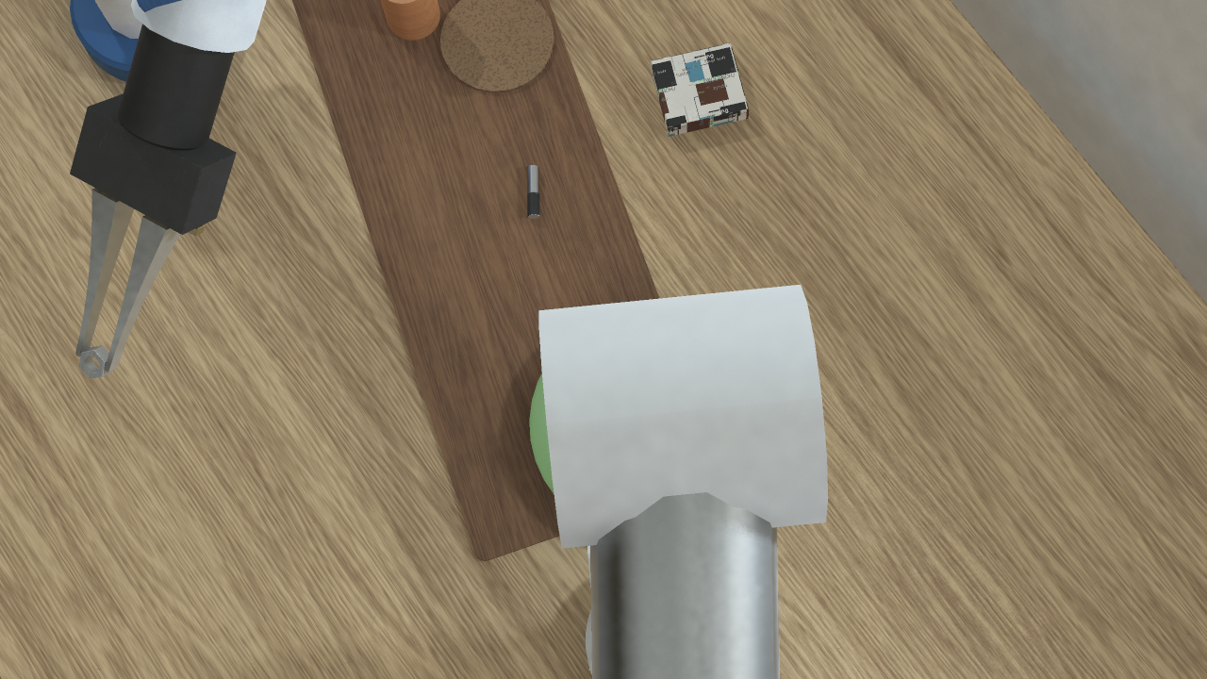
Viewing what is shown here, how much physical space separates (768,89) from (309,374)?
45.0 cm

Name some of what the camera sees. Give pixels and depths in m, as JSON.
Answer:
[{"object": "box", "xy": [700, 90], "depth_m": 1.750}, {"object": "coaster", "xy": [497, 43], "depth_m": 1.784}]

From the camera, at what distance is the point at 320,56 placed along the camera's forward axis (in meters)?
1.790

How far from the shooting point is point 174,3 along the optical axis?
1.264m

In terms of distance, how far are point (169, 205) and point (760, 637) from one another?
22.91 inches

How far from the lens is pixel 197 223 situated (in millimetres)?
1347

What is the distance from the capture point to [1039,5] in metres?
1.790

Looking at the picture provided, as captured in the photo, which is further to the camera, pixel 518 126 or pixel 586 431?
pixel 518 126

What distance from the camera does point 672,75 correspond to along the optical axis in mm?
1755

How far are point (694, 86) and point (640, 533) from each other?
0.899 metres

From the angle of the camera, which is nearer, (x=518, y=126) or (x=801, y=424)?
(x=801, y=424)

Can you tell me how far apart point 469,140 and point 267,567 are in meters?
0.391

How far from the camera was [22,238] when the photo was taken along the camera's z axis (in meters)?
1.753

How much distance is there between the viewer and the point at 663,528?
0.899 m

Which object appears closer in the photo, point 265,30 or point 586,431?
point 586,431

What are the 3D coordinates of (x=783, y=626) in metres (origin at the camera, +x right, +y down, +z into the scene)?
(0.139, 0.223, 1.636)

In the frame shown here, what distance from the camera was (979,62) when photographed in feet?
5.809

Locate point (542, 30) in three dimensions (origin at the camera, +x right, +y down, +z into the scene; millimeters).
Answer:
(-51, -261, 1786)
